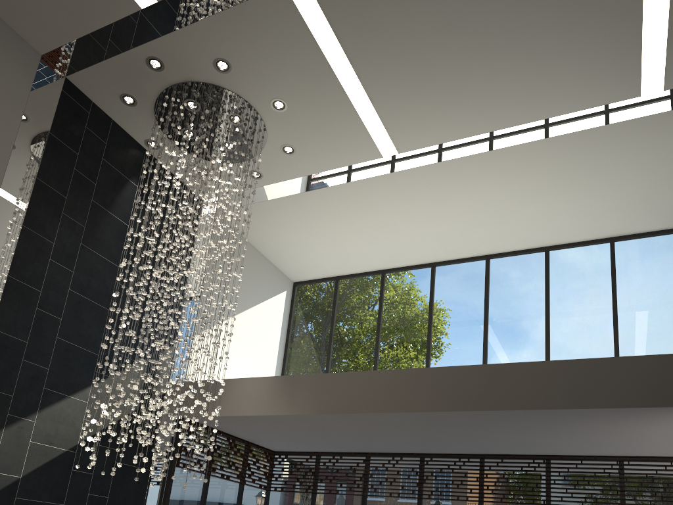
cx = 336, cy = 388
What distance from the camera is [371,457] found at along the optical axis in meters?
8.67

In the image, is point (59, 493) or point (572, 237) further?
point (572, 237)

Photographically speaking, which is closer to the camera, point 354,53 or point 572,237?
point 354,53

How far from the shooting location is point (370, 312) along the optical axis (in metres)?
9.45

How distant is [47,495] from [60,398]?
1000mm

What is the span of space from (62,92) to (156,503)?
4.80m

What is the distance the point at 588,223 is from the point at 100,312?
6428 mm

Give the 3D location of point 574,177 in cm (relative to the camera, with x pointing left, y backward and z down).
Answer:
(-290, -689, -257)

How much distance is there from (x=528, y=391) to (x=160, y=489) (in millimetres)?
4600

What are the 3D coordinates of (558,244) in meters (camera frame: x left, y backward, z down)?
(-3.26, -8.32, -2.12)

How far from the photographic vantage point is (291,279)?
10.2 meters

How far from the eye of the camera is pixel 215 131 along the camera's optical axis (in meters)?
5.97

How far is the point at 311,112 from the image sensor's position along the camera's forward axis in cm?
631

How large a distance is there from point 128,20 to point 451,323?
5.61m

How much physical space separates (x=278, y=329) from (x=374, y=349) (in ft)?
5.83

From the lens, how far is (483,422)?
243 inches

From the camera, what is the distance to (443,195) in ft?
24.6

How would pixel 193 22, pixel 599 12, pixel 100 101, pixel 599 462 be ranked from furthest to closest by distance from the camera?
pixel 599 462 > pixel 100 101 > pixel 193 22 > pixel 599 12

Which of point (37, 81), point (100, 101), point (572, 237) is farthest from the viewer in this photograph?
point (572, 237)

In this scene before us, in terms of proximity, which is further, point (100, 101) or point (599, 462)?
point (599, 462)

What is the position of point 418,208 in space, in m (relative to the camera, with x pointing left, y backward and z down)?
(-1.13, -7.81, -2.49)

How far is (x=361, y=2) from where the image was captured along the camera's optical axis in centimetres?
500

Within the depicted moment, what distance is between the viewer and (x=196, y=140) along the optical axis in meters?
6.42
